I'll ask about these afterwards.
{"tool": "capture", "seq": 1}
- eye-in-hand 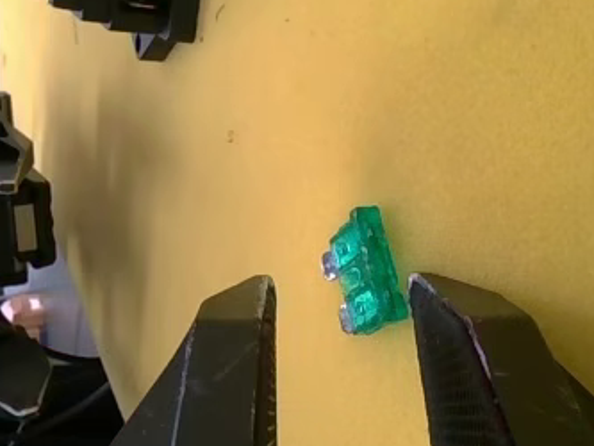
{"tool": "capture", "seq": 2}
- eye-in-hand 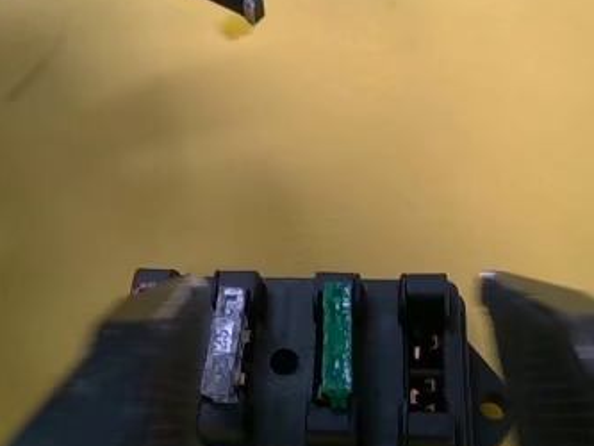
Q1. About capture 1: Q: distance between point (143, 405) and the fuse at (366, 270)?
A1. 4.8cm.

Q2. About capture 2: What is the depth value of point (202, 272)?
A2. 14.9cm.

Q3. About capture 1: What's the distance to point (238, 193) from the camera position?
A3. 16.0cm.

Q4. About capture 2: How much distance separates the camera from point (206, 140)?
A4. 16.8cm.

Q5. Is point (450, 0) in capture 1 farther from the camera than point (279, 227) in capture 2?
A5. No.

